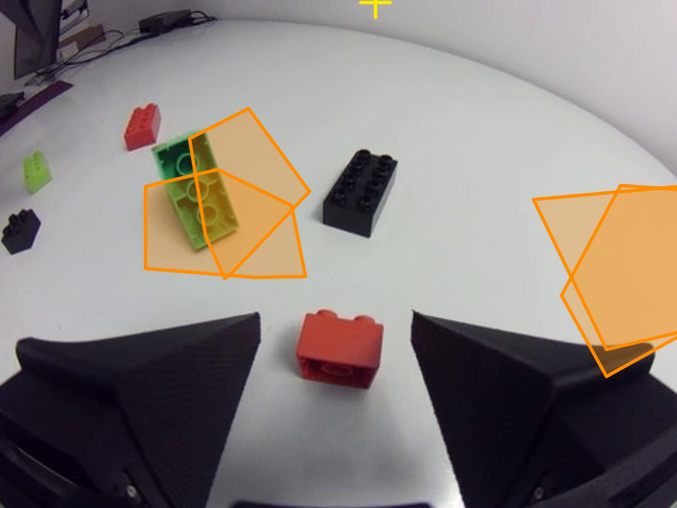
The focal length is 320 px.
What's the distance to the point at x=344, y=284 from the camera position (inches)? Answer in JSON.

{"answer_in": 6.8}

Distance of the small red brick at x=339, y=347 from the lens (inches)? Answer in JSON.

{"answer_in": 4.6}

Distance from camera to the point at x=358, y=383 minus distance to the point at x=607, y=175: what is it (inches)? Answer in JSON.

{"answer_in": -5.4}

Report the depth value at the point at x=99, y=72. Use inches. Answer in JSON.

{"answer_in": 20.0}

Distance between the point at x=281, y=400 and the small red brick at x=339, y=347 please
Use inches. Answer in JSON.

{"answer_in": 1.7}

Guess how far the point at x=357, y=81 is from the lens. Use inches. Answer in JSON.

{"answer_in": 14.5}

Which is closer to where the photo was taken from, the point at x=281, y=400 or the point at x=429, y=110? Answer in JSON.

{"answer": "point at x=281, y=400"}

